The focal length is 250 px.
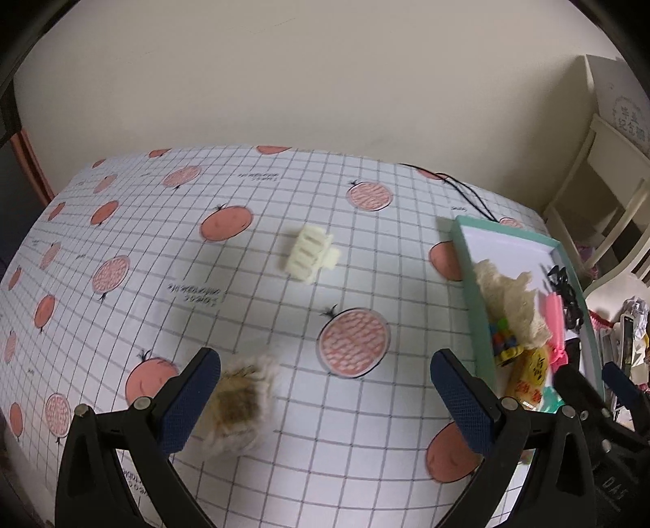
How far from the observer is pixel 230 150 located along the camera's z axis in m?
0.407

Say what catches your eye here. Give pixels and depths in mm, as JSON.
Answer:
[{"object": "furry beige-brown pompom", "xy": [240, 406], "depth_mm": 159}, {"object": "teal-rimmed tray", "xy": [473, 284], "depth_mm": 231}]

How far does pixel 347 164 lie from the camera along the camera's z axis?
0.382 meters

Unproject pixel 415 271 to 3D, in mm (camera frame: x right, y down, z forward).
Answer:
(103, -9, 268)

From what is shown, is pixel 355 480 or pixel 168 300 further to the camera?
pixel 168 300

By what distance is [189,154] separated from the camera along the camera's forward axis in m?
0.408

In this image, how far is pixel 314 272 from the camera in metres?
0.225

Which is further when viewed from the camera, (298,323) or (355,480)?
(298,323)

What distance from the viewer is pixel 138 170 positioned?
15.26 inches

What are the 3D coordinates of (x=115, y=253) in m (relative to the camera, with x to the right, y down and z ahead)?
(-0.299, -0.038, 0.265)

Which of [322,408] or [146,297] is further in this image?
[146,297]

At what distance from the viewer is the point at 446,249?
0.949 ft

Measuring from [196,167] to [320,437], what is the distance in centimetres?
44.6

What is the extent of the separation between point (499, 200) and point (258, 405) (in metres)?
0.492

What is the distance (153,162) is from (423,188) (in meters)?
0.539

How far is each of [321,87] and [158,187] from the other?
34.5cm

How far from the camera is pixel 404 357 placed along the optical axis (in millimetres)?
213

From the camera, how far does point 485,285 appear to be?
0.210m
